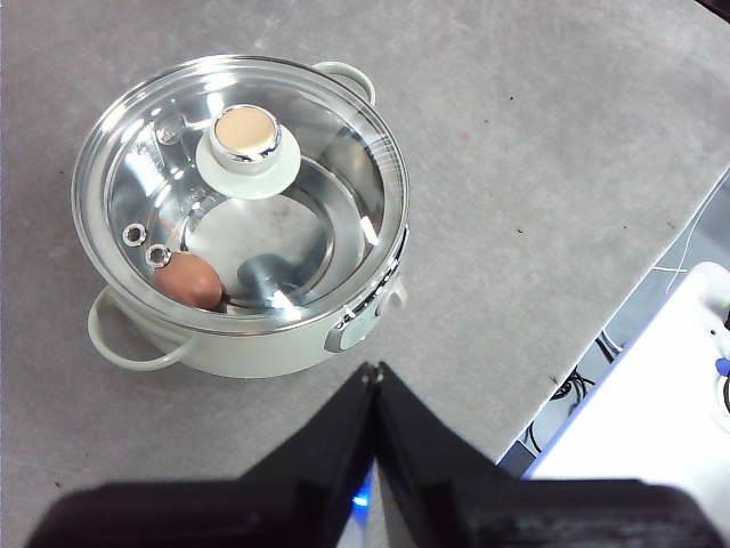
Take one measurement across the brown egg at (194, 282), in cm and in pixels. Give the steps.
Physical size ~ 5.1 cm
Edge pixels: (166, 266), (222, 298)
Size in the image = sqrt((222 - 166)**2 + (298 - 266)**2) = 64 px
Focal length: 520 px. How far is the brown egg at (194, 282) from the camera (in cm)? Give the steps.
Distance = focal length * physical size / size in the image = 520 * 5.1 / 64 = 41.4 cm
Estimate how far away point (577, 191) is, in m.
0.590
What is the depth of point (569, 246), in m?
0.559
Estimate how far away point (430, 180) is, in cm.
57.0
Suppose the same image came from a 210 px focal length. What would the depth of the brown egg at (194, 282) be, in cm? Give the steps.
Distance = focal length * physical size / size in the image = 210 * 5.1 / 64 = 16.7 cm
